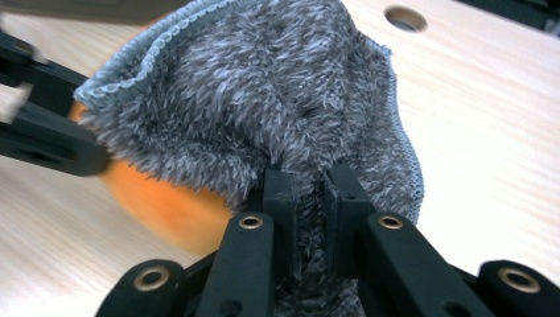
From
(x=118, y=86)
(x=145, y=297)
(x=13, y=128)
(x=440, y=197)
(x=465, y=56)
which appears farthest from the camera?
(x=465, y=56)

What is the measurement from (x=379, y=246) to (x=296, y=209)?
30 mm

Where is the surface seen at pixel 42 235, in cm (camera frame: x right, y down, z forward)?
(-13.9, 4.6, 16.7)

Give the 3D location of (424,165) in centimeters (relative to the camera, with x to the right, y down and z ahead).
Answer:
(11.3, 0.6, 22.3)

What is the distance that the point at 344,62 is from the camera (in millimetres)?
119

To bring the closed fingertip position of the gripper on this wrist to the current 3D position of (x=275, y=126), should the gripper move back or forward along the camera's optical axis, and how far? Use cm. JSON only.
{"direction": "back", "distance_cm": 2.1}

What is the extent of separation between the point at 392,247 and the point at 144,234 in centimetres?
15.7

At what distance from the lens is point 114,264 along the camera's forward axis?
163 mm

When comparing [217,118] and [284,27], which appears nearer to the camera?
[217,118]

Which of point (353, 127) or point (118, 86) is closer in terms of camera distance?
point (118, 86)

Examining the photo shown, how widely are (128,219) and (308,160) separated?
13.8 cm

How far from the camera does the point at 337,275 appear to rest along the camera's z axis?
0.082 meters

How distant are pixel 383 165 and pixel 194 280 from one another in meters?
0.088

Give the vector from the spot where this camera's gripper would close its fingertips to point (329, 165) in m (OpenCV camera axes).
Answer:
(0.008, -0.004, -0.017)

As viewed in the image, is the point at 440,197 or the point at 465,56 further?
the point at 465,56

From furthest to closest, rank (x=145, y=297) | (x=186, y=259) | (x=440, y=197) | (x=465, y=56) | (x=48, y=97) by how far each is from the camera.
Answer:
(x=465, y=56) → (x=440, y=197) → (x=186, y=259) → (x=48, y=97) → (x=145, y=297)

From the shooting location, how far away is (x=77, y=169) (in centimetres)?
11.9

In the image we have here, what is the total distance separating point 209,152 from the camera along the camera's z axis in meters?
0.092

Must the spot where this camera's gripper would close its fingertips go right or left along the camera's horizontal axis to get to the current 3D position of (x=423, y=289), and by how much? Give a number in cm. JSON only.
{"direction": "right", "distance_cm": 1.6}

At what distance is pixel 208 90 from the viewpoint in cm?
9.0

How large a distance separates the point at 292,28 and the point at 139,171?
0.078 m

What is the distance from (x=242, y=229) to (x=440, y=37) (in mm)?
352

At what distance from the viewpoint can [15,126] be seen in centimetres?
10.5

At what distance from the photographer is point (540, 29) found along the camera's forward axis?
1.552 metres

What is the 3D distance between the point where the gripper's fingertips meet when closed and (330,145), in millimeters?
20

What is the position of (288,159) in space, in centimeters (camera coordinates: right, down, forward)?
(0.3, 0.0, 9.2)

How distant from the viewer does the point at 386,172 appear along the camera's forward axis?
11.9 centimetres
